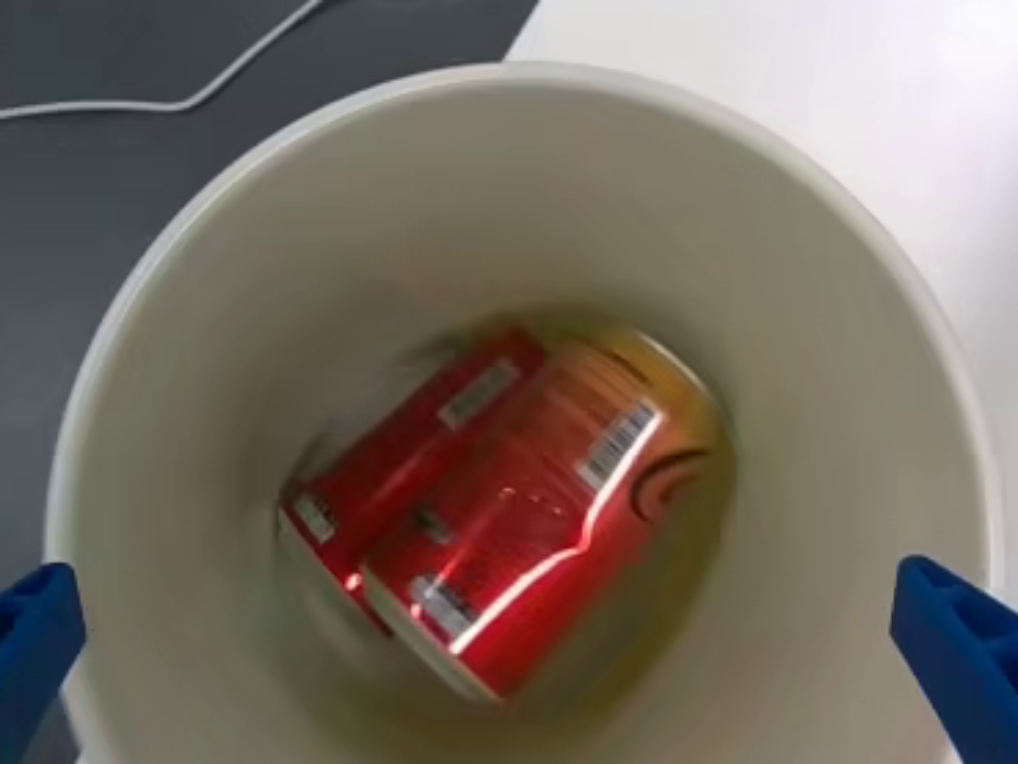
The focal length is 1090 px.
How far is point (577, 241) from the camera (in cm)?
35.9
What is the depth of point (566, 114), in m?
0.28
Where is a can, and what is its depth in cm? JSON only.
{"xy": [497, 564], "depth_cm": 33.1}
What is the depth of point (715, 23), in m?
0.54
